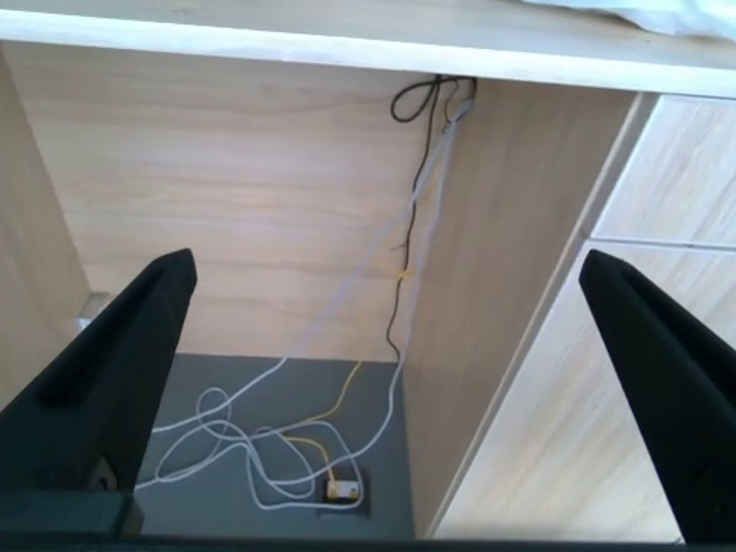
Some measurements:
The spot at (408, 310) or the spot at (287, 203): which one is nearer the camera? Answer: spot at (287, 203)
is the spot at (693, 224) further away than 70 centimeters from cam
Return a boolean. Answer: false
the depth at the spot at (511, 25)? [cm] Leave out the unit. Answer: 37.3
